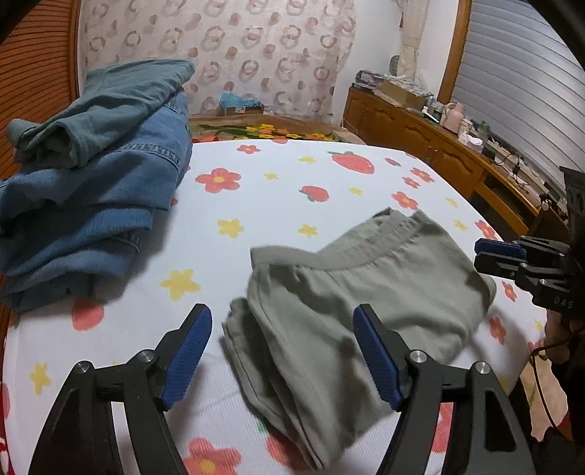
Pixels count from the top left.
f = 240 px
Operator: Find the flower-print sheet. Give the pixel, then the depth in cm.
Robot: (272, 204), 25.4 centimeters
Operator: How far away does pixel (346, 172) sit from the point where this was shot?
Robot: I'd say 34.7 centimeters.
